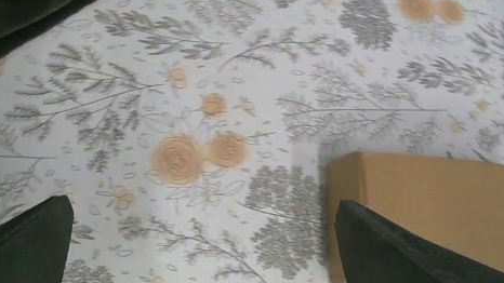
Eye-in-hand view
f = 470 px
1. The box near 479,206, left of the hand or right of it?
Confirmed: right.
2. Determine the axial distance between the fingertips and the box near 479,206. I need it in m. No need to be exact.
Something like 0.11 metres.
